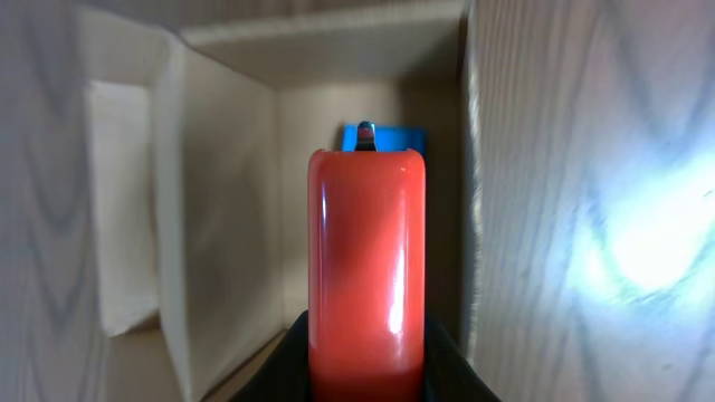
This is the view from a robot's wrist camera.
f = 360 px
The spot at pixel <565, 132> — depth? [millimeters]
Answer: 225 mm
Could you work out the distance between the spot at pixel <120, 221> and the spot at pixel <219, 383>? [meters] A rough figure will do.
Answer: 0.17 m
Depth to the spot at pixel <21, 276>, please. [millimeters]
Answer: 350 mm
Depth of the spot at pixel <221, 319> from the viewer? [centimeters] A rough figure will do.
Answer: 21 cm
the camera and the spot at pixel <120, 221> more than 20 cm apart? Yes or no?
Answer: yes
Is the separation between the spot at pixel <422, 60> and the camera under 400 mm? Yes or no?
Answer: yes
